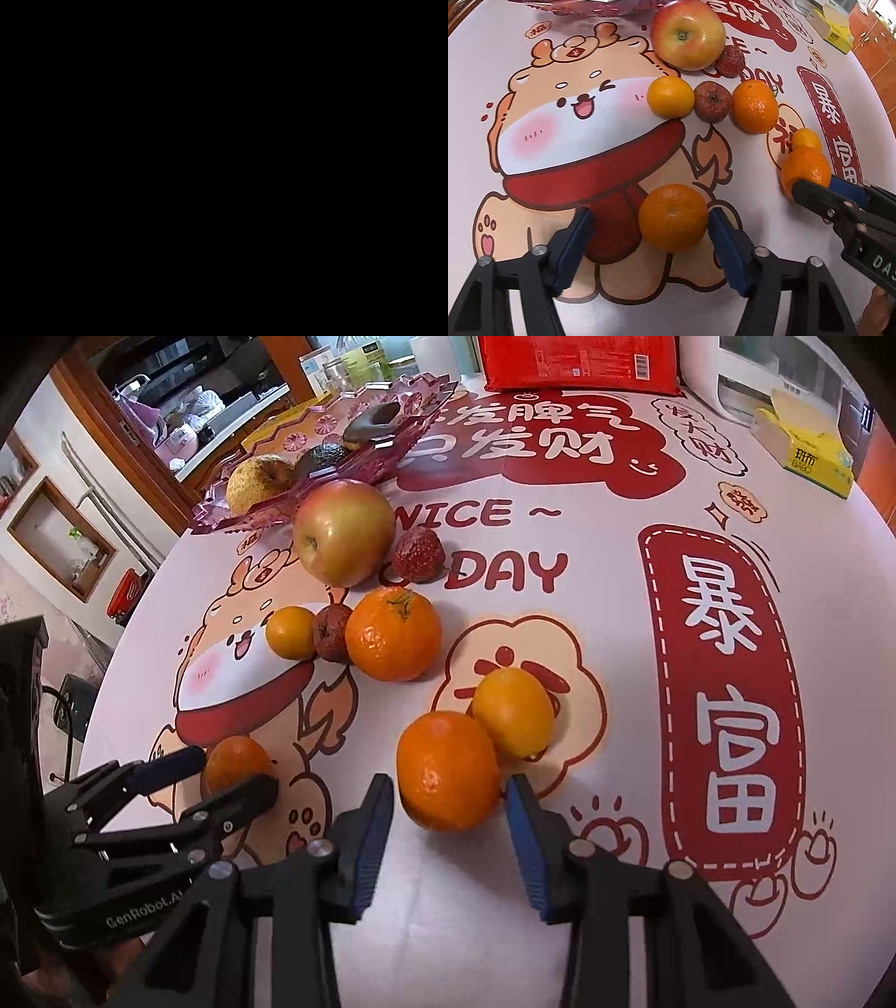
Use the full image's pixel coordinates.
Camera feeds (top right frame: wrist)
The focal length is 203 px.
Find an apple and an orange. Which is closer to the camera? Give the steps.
Apple: at (687, 33), depth ~ 13.8 cm
Orange: at (673, 217), depth ~ 10.1 cm
Compare the depths: 10.1 < 13.8
Closer to the camera: orange
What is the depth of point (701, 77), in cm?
18.0
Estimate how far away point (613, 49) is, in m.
0.18
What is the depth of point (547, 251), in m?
0.07
